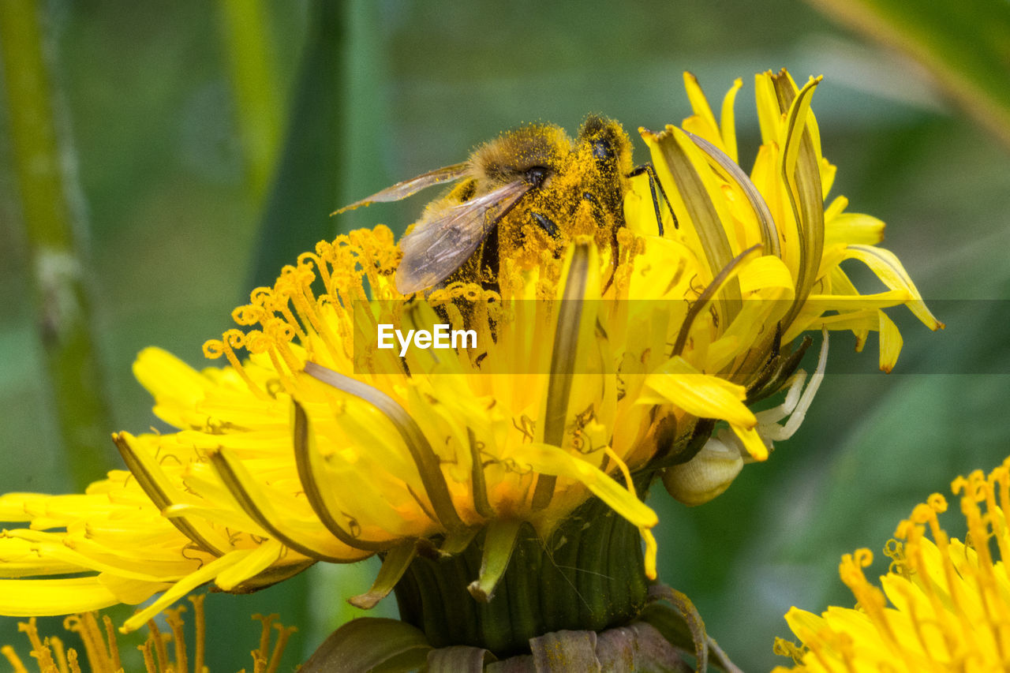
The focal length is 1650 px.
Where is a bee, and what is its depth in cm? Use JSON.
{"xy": [515, 203], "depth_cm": 7.9}
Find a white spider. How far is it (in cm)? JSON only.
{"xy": [733, 450], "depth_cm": 7.4}
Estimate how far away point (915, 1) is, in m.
0.095
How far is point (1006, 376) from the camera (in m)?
0.097
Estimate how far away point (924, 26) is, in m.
0.095
